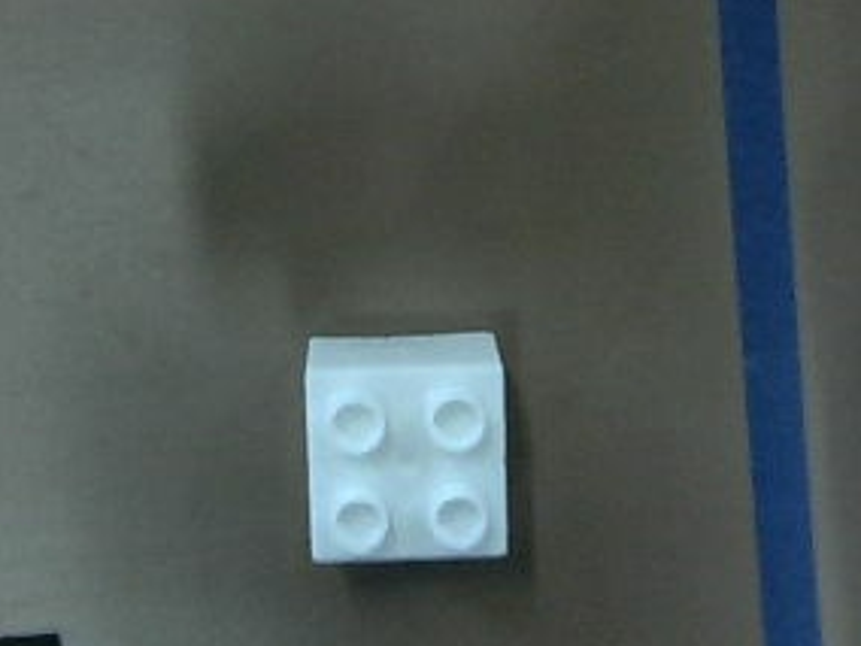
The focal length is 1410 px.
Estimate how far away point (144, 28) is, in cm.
23.1
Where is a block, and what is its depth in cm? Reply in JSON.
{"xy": [410, 447], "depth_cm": 22.8}
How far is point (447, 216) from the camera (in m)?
0.236
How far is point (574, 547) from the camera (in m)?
0.244
